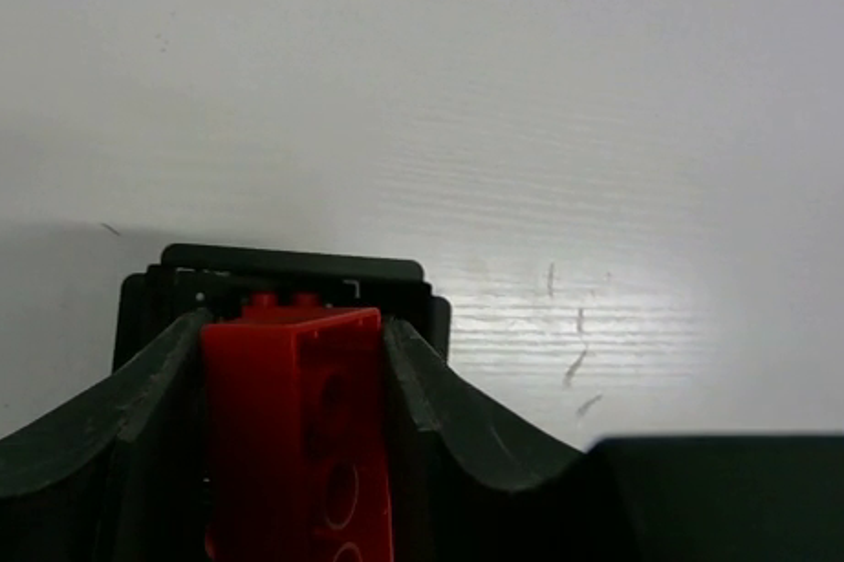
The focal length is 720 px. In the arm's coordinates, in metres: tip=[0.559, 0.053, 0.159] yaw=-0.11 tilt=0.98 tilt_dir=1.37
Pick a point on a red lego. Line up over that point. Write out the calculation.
Red lego: at (299, 531)
Going straight down, the gripper lands at: (296, 333)
Gap right in the picture ≈ -0.002 m
Gap up in the picture ≈ -0.032 m
Picture right, in the arm's axes = (cos(yaw), sin(yaw)) = (cos(-0.11), sin(-0.11)) = (0.994, -0.110)
Picture up, in the arm's axes = (-sin(yaw), cos(yaw)) = (0.110, 0.994)
Move = gap right · picture right + gap up · picture up = -0.002 · (0.994, -0.110) + (-0.032) · (0.110, 0.994) = (-0.006, -0.032) m
Target = tip + move = (0.559, 0.053) + (-0.006, -0.032) = (0.553, 0.021) m
Length of the move = √((-0.006)² + (-0.032)²) = 0.033 m
Lined up before moving (within 0.02 m)? 0.033 ≥ 0.02, so no
